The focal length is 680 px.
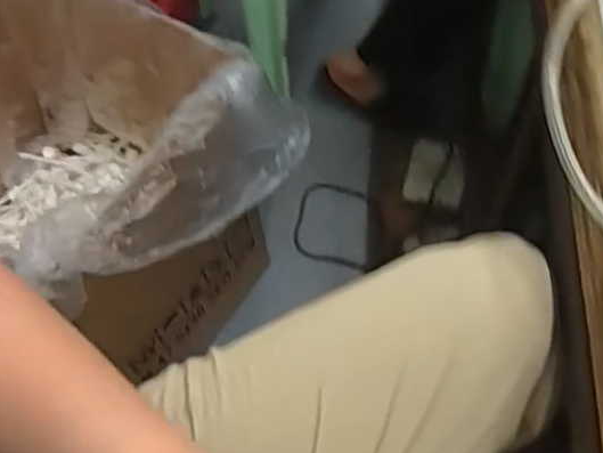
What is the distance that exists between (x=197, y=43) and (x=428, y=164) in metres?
0.447

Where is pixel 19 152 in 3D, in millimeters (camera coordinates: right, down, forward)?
(-415, -113, 1069)

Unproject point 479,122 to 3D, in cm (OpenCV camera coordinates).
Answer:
(29.1, -17.0, 108.3)

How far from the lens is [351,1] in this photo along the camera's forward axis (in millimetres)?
1314

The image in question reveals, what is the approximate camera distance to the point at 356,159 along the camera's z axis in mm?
1198

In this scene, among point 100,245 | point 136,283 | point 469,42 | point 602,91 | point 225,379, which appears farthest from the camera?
point 469,42

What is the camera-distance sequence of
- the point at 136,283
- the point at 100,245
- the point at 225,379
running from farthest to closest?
1. the point at 136,283
2. the point at 100,245
3. the point at 225,379

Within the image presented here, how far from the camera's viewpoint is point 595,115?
0.387 m

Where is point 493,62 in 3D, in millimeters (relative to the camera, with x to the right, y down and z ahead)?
(292, -251, 1005)

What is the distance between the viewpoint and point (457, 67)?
1.041 metres

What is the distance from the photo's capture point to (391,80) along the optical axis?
3.719 feet

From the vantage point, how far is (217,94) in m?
0.735

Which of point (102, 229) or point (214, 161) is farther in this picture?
point (214, 161)

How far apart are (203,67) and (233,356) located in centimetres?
47.1

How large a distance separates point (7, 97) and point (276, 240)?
1.511ft

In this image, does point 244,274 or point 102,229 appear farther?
point 244,274

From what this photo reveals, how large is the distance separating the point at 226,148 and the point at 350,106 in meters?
0.525

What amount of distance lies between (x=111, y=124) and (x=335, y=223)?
396 millimetres

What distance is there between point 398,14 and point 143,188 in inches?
22.10

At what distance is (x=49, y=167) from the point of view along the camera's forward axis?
110.2 centimetres

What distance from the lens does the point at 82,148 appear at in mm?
1108

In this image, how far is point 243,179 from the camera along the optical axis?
77.0 centimetres

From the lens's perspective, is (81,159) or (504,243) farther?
(81,159)
